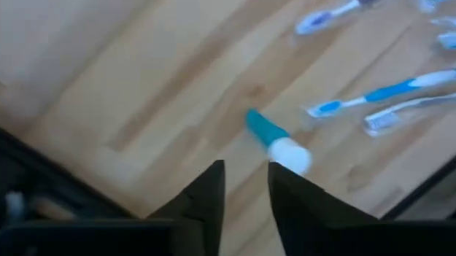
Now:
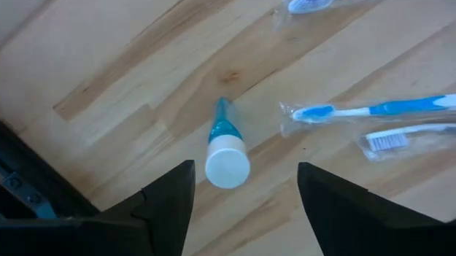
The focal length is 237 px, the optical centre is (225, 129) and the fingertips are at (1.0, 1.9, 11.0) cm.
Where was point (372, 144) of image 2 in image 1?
[372, 124]
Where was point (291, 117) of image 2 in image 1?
[310, 114]
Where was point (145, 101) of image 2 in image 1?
[187, 123]
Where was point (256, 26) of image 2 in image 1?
[272, 48]
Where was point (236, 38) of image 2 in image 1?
[257, 59]
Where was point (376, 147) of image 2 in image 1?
[375, 126]
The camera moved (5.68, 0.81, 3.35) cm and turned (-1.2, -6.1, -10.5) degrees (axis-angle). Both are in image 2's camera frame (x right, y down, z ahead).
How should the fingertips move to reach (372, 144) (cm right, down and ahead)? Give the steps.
In image 1: (372, 124)
Lens distortion: small
Without the rotation = (372, 124) rotated by (1.2, 6.1, 10.5) degrees = (408, 150)
Parallax in x = 408 - 372 = 36 px
Pixels from centre = 408 - 225 = 183 px
Depth = (focal length × move right - pixels from centre × move ahead) / parallax = (237 × 5.68 - 183 × 3.35) / 36 = (1346.16 - 613.05) / 36 = 733.11 / 36 = 20.4 cm
Right of the camera ≈ 12.8 cm
Down from the camera ≈ 1.3 cm
From the fingertips = (right, down, depth) - fingertips = (12.8, 1.3, 20.4) - (1.0, 1.9, 11.0) = (11.8, -0.6, 9.4) cm
Between the fingers? no
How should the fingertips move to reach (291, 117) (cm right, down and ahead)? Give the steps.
In image 1: (310, 114)
Lens distortion: small
Without the rotation = (310, 114) rotated by (1.2, 6.1, 10.5) degrees = (342, 127)
Parallax in x = 342 - 291 = 51 px
Pixels from centre = 342 - 225 = 117 px
Depth = (focal length × move right - pixels from centre × move ahead) / parallax = (237 × 5.68 - 117 × 3.35) / 51 = (1346.16 - 391.95) / 51 = 954.21 / 51 = 18.7 cm
Right of the camera = (x - centre x) × depth / focal length = (291 - 225) × 18.7 / 237 = 5.2 cm
Down from the camera = (y - centre y) × depth / focal length = (117 - 129) × 18.7 / 237 = -0.9 cm
From the fingertips = (right, down, depth) - fingertips = (5.2, -0.9, 18.7) - (1.0, 1.9, 11.0) = (4.2, -2.8, 7.7) cm
Between the fingers? no
